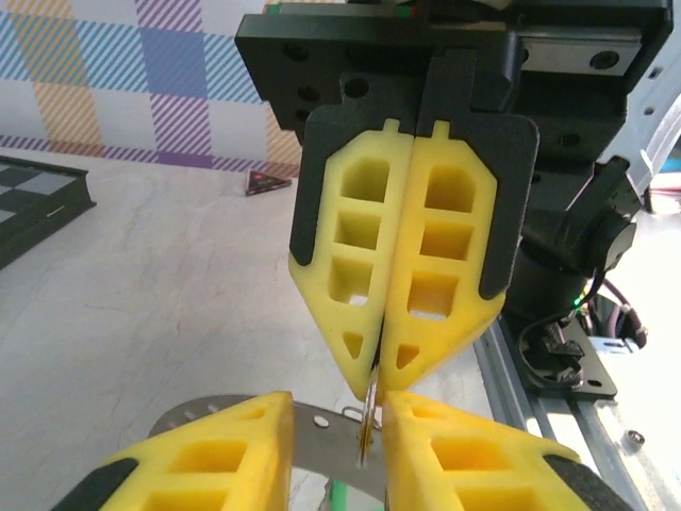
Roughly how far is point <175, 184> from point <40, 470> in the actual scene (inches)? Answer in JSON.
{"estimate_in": 14.8}
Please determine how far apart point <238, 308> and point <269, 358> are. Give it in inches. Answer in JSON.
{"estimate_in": 2.5}
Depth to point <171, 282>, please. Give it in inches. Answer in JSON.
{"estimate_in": 15.1}
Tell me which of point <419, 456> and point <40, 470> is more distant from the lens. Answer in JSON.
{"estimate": "point <40, 470>"}
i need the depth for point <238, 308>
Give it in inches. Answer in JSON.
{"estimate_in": 14.4}
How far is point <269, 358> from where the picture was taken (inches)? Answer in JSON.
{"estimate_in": 12.7}
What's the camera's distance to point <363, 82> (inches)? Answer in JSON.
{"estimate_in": 4.0}
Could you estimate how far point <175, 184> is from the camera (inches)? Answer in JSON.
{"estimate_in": 21.4}
